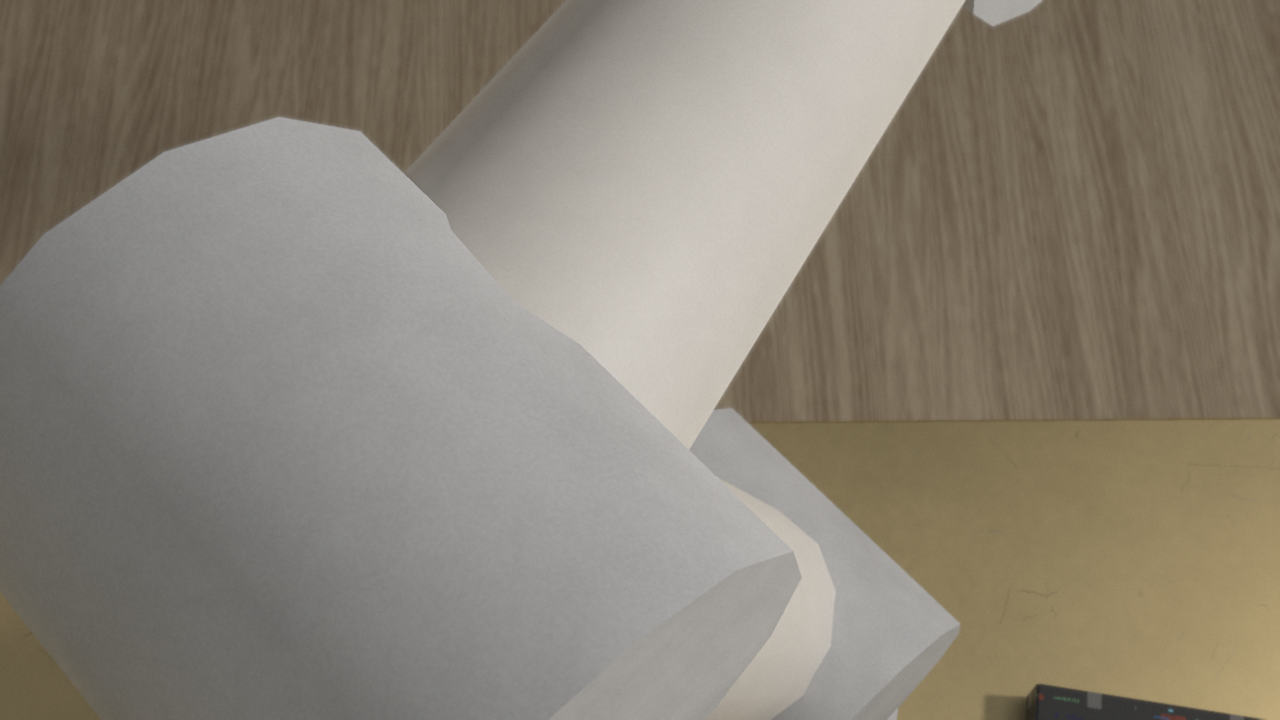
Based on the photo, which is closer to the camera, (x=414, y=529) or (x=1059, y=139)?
(x=414, y=529)

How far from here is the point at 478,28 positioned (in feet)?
5.513

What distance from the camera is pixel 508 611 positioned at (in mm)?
223

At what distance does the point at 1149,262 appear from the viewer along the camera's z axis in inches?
61.55

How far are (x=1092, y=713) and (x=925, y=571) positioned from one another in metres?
0.090

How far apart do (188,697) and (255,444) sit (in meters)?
0.038

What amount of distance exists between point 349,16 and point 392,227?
148.3 cm

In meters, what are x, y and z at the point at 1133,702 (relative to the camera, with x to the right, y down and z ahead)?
(0.196, 0.136, 0.648)

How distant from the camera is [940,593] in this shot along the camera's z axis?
0.688 metres

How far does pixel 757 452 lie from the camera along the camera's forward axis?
0.558 metres

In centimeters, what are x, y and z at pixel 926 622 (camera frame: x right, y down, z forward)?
(9.2, 8.5, 52.6)

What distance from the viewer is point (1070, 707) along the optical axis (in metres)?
0.646

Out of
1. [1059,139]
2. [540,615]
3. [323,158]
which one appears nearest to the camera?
[540,615]

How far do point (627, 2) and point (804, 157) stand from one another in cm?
4.8

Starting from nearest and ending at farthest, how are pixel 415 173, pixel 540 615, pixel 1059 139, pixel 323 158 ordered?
pixel 540 615 → pixel 323 158 → pixel 415 173 → pixel 1059 139

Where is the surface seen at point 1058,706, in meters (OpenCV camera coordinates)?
(0.166, 0.137, 0.646)

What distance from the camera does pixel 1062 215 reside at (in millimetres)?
1586

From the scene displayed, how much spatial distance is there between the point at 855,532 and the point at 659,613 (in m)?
0.336

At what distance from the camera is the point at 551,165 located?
0.963ft

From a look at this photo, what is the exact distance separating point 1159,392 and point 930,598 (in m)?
1.027

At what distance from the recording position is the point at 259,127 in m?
0.268

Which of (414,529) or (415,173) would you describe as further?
(415,173)

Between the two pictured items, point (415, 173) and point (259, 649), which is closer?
point (259, 649)
